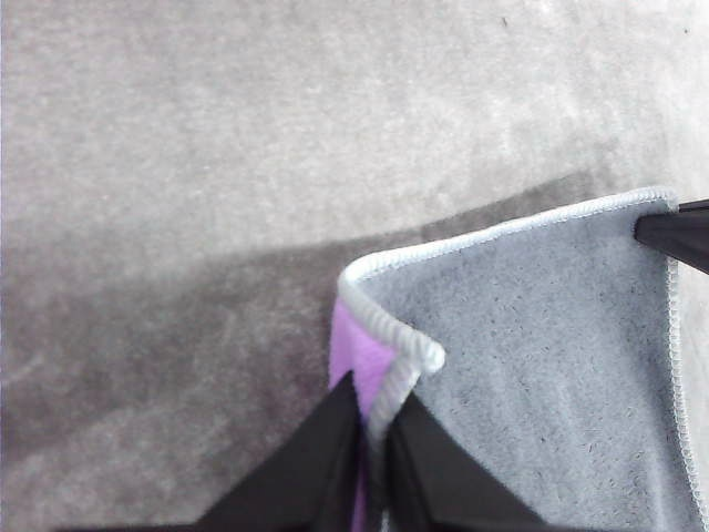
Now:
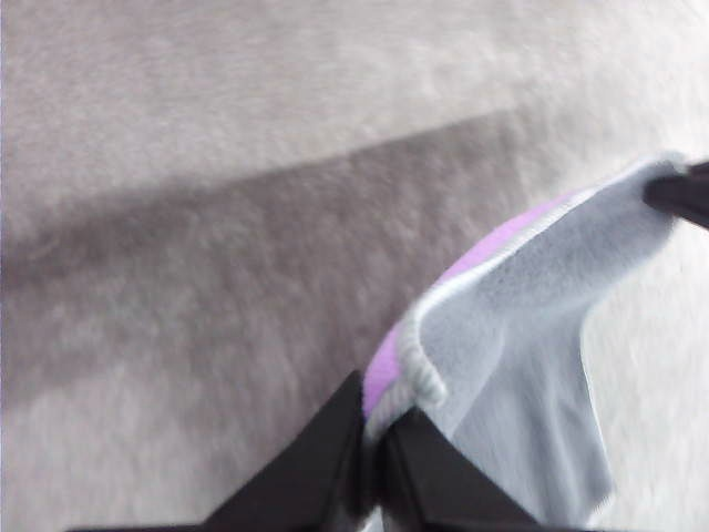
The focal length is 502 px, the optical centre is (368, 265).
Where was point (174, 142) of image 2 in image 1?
[210, 216]
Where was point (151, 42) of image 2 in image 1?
[187, 89]
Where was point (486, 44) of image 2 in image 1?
[567, 99]
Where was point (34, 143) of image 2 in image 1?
[21, 220]
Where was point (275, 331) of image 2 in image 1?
hidden
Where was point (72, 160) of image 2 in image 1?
[72, 242]
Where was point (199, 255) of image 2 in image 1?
[235, 367]
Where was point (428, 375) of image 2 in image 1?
moved
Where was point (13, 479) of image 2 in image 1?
out of view
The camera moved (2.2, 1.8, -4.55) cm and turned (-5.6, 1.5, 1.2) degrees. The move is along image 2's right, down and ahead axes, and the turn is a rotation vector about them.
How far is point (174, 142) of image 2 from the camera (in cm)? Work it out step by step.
In image 1: (210, 216)
Lens distortion: small
Corrected for the turn = (210, 216) rotated by (5.6, -1.5, -1.2) degrees = (192, 169)
Parallax in y = 169 − 142 = 27 px
Pixels from centre = 169 − 265 = -96 px
Depth = (focal length × move down − pixels from centre × move ahead) / parallax = (502 × 1.8 − (-96) × (-4.55)) / 27 = (903.6 − 436.8) / 27 = 466.8 / 27 = 17.3 cm
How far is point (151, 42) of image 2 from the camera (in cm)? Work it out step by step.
In image 1: (187, 89)
Lens distortion: small
Corrected for the turn = (187, 89) rotated by (5.6, -1.5, -1.2) degrees = (160, 34)
Parallax in x = 160 − 151 = 9 px, too small to triangulate
Depth by eye ≈ 17.4 cm
